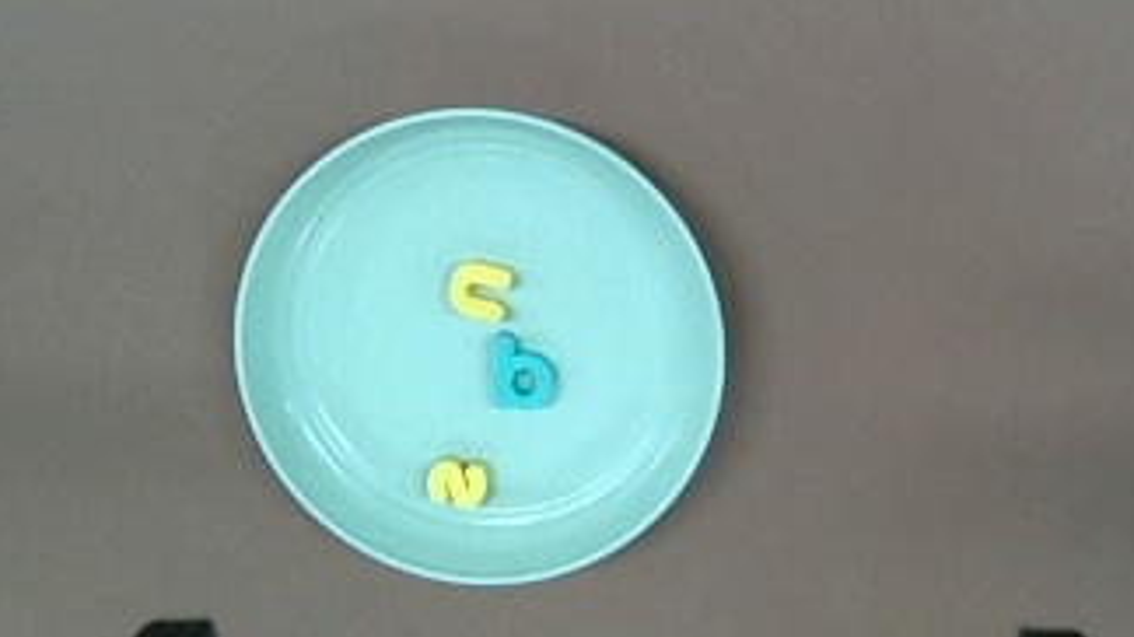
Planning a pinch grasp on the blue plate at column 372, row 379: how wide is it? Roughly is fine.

0.20 m

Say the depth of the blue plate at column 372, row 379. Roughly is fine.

0.57 m

